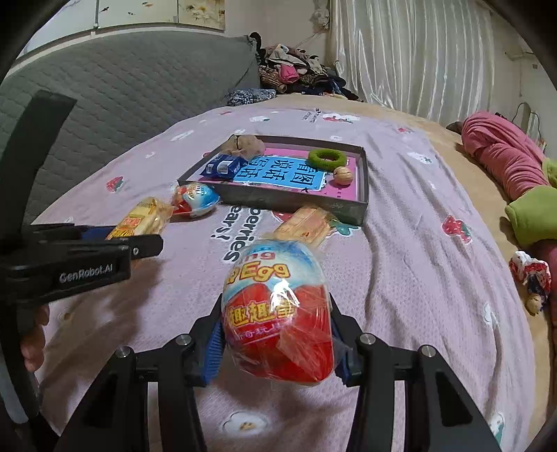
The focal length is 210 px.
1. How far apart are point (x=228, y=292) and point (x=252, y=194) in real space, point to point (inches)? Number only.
9.1
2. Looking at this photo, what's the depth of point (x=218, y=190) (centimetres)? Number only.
31.4
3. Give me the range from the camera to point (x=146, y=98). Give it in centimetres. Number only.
61.5
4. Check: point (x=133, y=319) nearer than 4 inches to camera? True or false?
False
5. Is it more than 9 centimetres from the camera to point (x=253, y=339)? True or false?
False
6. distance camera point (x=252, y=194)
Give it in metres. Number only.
0.301
